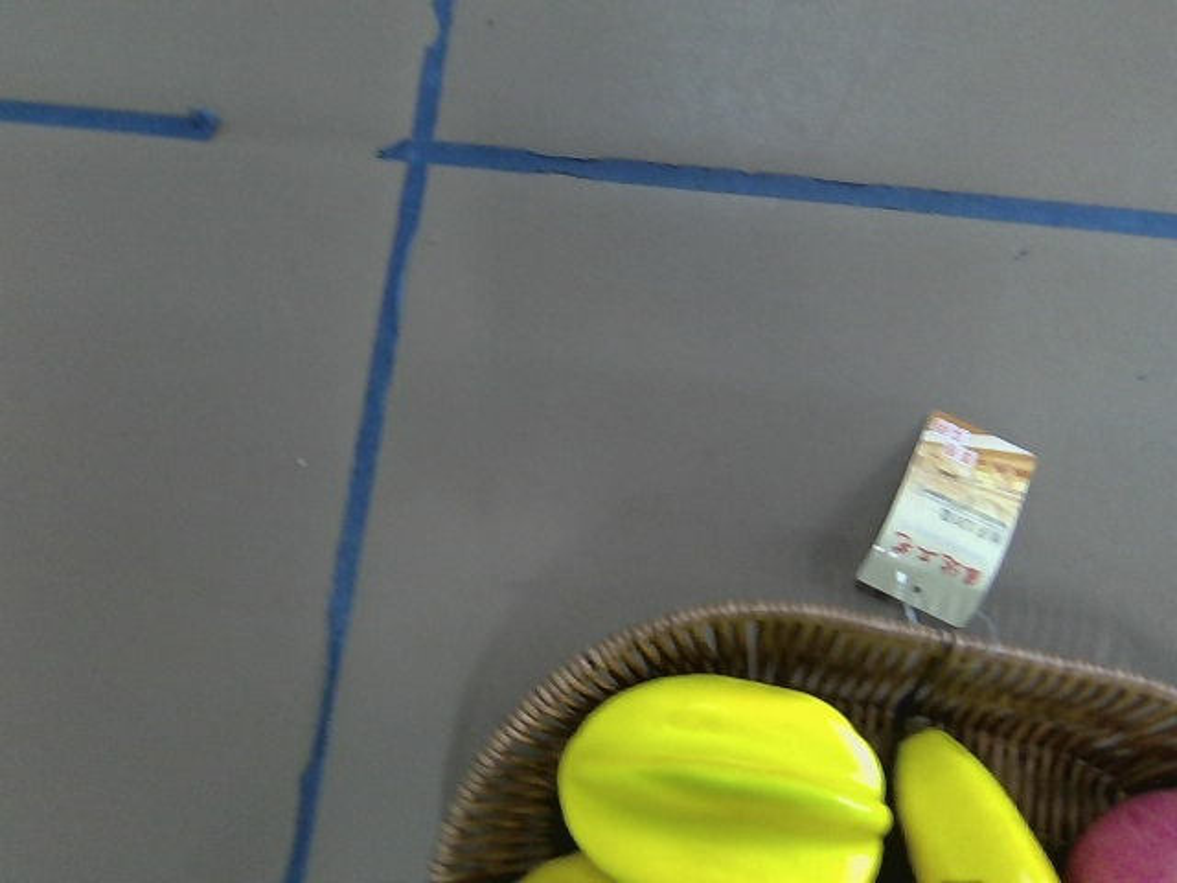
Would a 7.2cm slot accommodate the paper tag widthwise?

yes

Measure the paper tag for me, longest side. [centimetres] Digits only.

7.2

